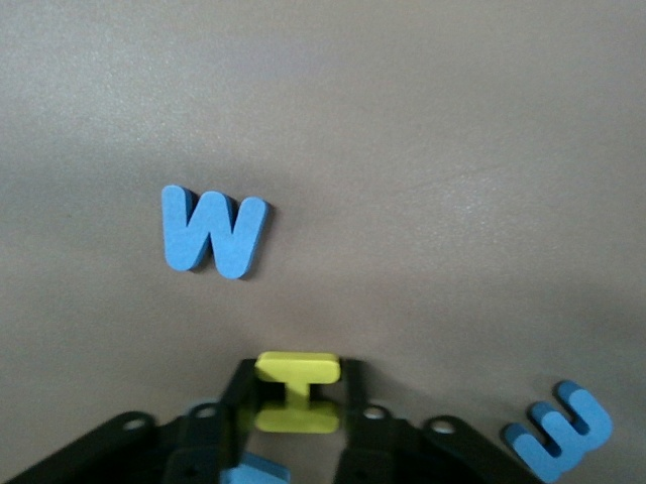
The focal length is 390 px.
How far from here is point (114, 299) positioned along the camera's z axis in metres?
0.153

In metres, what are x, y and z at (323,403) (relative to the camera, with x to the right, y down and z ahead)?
(-0.001, 0.062, 0.154)

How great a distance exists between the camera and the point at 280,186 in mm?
148

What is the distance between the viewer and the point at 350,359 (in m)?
0.155

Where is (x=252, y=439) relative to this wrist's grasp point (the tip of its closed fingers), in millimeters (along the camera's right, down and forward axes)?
(-20, 17, -5)

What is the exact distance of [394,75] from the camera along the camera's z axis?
5.63 inches

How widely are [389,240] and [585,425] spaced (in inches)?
4.11

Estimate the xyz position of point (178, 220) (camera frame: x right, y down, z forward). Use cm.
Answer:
(-5.4, -1.0, 14.3)

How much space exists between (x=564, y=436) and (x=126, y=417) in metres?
0.155

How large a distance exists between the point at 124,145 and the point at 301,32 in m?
0.078

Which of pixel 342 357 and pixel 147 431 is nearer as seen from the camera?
pixel 147 431

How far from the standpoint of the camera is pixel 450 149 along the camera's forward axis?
146 millimetres

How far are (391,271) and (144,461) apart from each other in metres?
0.100

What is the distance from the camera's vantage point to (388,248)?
0.150m

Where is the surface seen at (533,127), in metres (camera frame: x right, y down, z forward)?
(0.077, -0.044, 0.144)

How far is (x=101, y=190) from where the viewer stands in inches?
5.84

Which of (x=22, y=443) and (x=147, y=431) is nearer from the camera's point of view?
(x=147, y=431)

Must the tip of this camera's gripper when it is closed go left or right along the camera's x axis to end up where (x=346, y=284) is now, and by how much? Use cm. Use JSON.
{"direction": "right", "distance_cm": 1.8}

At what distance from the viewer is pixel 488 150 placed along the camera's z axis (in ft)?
0.478

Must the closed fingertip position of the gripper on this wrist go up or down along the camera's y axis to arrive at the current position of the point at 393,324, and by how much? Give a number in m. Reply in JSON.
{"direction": "up", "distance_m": 0.032}

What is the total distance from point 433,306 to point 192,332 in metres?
0.095

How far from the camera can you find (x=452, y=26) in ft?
0.463

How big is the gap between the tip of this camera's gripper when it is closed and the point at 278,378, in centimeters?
2.3

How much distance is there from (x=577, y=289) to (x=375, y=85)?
0.111m

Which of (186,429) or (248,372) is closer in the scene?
(186,429)
